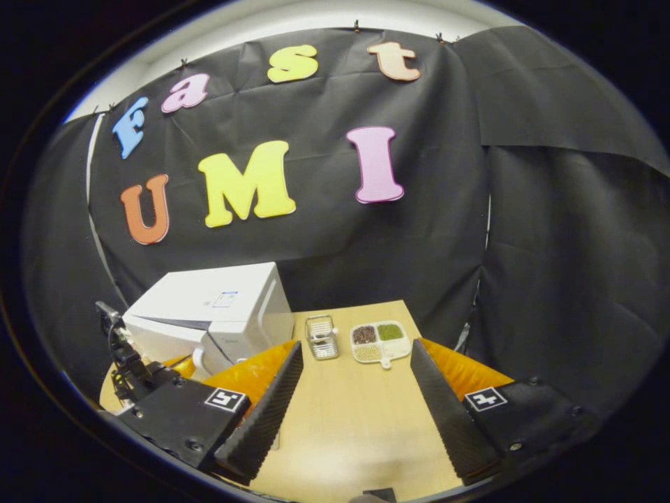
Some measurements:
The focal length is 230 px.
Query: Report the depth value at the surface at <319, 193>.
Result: 75.1cm
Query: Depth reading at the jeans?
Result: I don't see any jeans in this image.
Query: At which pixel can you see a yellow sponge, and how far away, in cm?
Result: The camera can't see the yellow sponge from here.
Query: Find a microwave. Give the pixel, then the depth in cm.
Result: <214, 314>, 39.1cm
